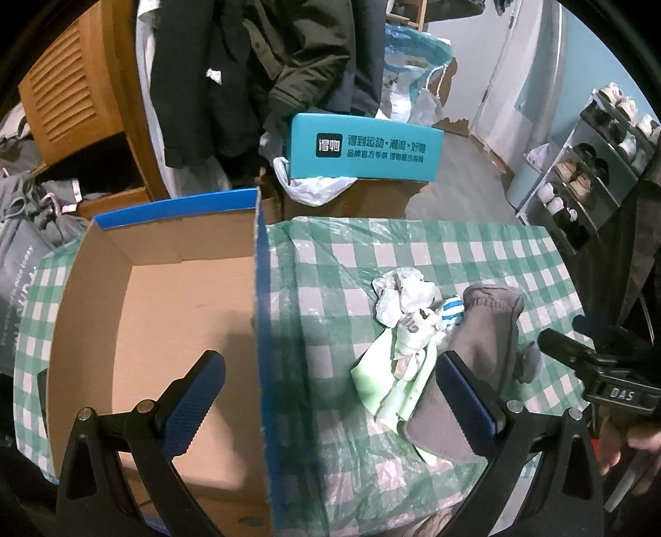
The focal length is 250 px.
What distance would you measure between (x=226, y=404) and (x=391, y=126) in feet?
1.805

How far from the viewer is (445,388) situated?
9.0 centimetres

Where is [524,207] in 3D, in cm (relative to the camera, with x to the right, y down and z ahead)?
(103.1, -37.3, 100.4)

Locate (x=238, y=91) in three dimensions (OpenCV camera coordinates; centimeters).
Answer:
(-17.9, -37.4, 37.9)

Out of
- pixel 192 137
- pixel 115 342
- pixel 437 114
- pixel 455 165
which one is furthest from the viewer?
pixel 455 165

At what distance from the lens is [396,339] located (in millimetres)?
288

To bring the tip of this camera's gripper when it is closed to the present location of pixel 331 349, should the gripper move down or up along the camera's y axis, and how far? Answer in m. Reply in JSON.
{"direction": "down", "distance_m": 0.042}

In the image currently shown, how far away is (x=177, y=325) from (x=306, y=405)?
17.8 cm

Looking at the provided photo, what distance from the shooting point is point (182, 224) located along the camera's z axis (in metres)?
0.245

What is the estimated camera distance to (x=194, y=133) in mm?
406

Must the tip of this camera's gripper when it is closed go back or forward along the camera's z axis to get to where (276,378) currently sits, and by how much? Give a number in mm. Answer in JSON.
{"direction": "forward", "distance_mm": 114}

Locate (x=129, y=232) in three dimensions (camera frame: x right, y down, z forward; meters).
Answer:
(-0.246, -0.056, 0.237)

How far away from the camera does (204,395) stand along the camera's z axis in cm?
8.1

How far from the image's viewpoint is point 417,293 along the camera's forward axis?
0.279 m

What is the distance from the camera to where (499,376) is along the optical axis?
8.50 inches

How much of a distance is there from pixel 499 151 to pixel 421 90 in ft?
4.616

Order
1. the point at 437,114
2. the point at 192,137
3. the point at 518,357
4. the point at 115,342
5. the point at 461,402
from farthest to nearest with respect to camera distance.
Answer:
the point at 437,114
the point at 192,137
the point at 518,357
the point at 115,342
the point at 461,402

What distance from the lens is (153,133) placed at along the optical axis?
432 millimetres

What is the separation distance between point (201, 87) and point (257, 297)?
0.475 meters

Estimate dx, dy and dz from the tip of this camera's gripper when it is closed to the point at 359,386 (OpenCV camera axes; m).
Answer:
(0.033, 0.078, 0.118)

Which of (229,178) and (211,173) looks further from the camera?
(229,178)

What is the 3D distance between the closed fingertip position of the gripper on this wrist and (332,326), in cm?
15.1

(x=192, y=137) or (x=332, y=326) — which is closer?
(x=332, y=326)

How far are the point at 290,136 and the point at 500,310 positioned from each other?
0.456 meters

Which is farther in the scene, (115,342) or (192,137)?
(192,137)

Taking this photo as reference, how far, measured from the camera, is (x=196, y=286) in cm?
29.1

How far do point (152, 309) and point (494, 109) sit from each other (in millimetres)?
2031
